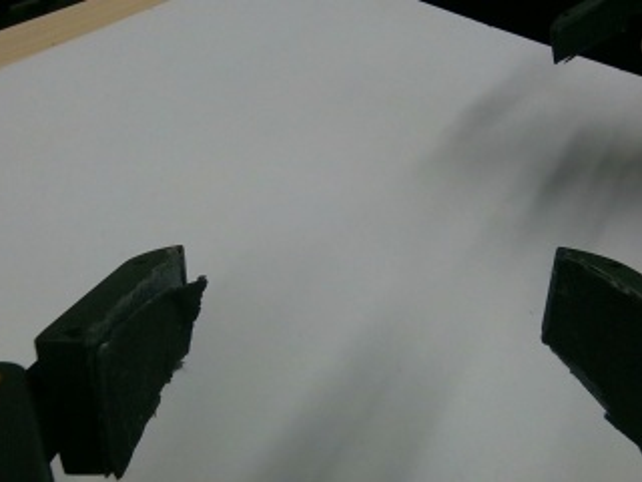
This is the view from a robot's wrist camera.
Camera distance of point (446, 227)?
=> 25.5 centimetres
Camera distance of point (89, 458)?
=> 6.8 centimetres
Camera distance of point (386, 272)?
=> 23.2 centimetres
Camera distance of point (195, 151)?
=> 28.6 centimetres
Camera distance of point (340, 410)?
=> 18.6 centimetres
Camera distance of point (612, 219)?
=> 26.6 centimetres
